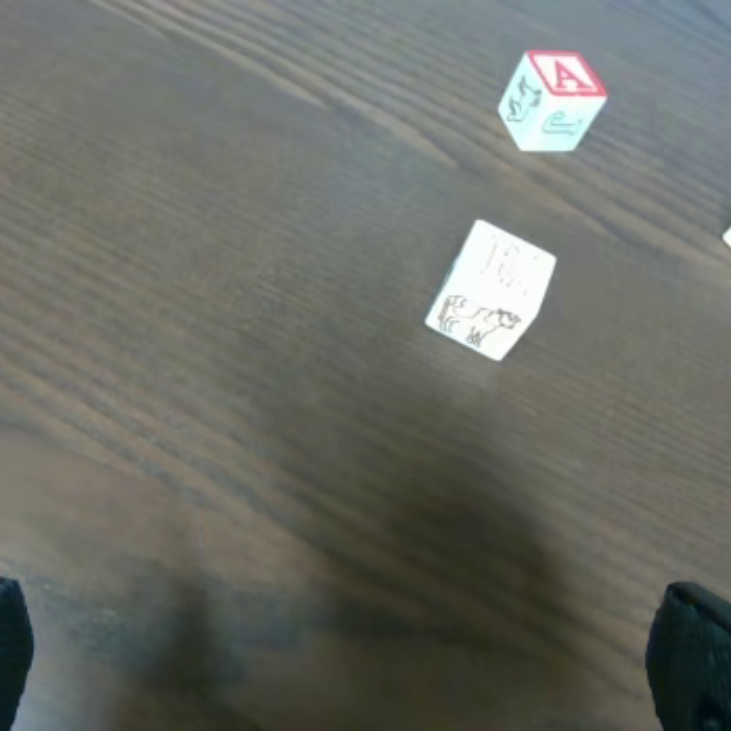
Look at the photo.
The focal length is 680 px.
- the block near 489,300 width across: 0.03 metres
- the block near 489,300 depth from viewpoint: 0.22 metres
